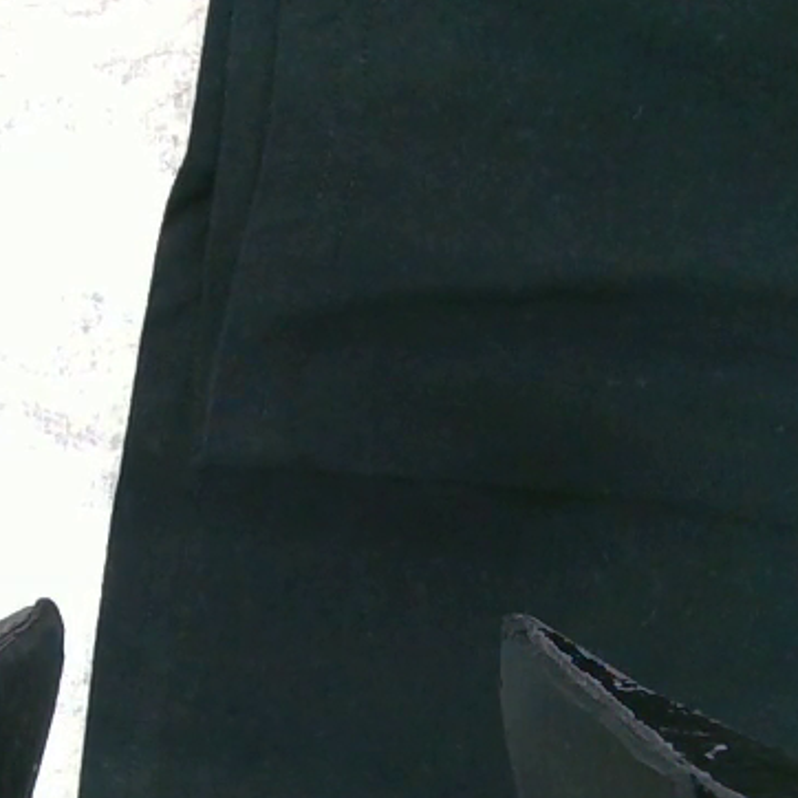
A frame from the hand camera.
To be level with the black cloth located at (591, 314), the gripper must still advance 3.8 inches.
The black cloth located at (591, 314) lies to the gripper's right.
